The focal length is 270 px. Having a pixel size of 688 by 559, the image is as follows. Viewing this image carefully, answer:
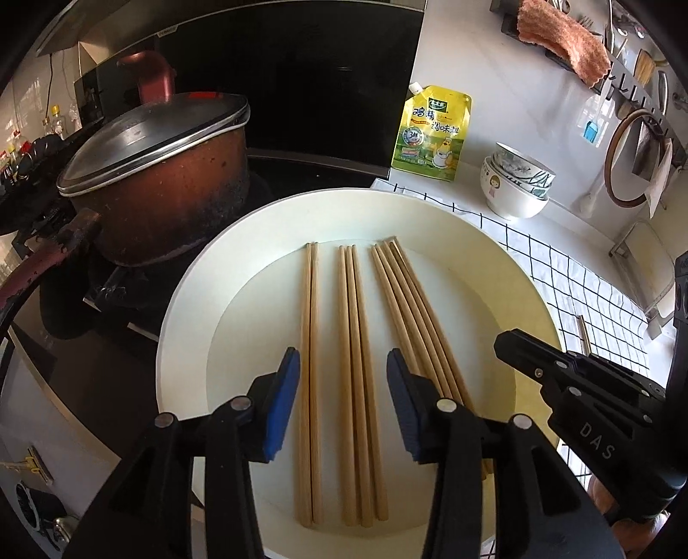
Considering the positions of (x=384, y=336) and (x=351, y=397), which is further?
(x=384, y=336)

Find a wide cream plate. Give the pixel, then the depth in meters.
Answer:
(194, 310), 0.161 meters

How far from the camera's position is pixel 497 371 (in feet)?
0.65

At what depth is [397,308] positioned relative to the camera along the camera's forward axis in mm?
220

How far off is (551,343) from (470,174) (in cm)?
38.6

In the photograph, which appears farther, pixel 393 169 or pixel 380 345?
pixel 393 169

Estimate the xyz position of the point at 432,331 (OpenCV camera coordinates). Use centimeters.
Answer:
(7.4, 3.6, 21.1)

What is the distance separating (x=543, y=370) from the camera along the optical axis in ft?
0.34

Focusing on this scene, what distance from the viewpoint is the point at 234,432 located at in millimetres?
63

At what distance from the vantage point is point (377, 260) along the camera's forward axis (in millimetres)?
250

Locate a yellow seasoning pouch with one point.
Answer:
[434, 133]

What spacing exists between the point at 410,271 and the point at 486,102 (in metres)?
0.38

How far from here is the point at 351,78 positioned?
0.30 metres

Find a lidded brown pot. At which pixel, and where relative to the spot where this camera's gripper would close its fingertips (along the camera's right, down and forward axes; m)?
(159,185), offset (-0.121, -0.103, 0.002)

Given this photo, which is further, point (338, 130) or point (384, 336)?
point (338, 130)

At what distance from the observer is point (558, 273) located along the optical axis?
323mm

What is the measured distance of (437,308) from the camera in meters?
0.23

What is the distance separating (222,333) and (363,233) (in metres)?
0.16

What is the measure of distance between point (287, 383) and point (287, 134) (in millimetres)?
429

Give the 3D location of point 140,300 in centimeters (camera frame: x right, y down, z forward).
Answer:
(-17.5, 1.1, 17.8)
